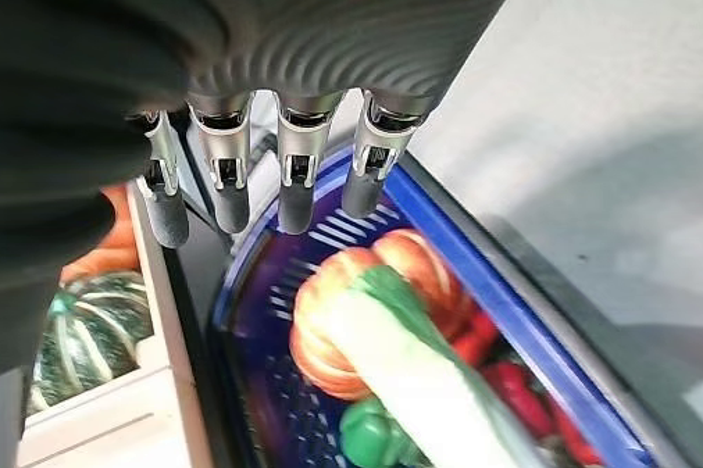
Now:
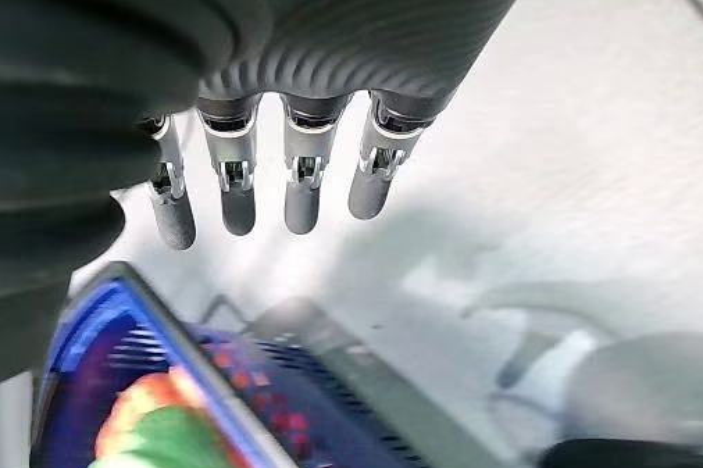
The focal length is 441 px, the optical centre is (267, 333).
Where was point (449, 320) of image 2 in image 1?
[686, 258]
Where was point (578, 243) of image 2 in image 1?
out of view
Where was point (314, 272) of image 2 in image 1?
[519, 190]
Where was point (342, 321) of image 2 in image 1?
[539, 246]
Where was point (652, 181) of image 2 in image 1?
out of view
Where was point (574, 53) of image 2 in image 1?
out of view
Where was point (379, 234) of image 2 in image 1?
[615, 154]
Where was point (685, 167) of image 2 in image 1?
out of view
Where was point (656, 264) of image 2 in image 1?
out of view
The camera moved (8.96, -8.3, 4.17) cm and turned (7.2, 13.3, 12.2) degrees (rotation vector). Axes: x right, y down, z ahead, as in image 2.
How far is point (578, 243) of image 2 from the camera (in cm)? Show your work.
Match in image 1: out of view, so can't triangulate
Depth ≈ 52.9 cm
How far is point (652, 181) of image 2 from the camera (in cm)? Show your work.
Match in image 1: out of view, so can't triangulate
Depth ≈ 49.7 cm
